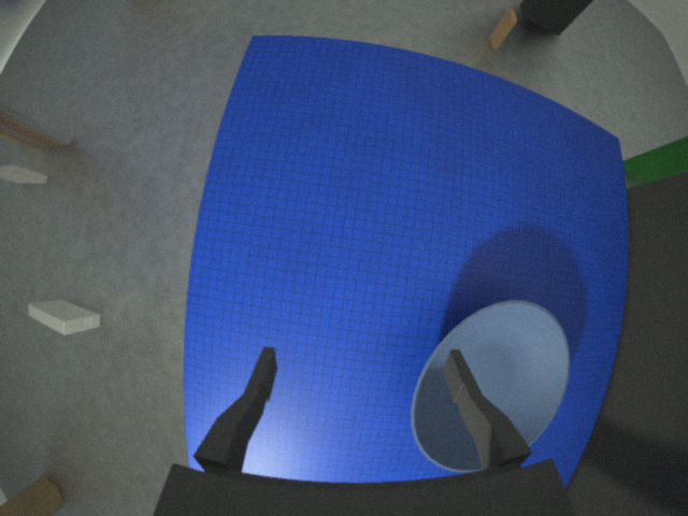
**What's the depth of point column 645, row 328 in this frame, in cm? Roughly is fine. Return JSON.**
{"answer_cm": 37}

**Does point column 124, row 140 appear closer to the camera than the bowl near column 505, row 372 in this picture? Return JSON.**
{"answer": false}

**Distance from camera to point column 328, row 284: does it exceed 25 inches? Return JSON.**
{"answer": false}

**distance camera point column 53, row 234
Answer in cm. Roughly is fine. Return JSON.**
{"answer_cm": 108}

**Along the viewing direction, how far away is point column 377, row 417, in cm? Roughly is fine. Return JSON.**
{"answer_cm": 27}

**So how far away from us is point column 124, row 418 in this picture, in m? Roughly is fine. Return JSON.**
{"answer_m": 1.06}

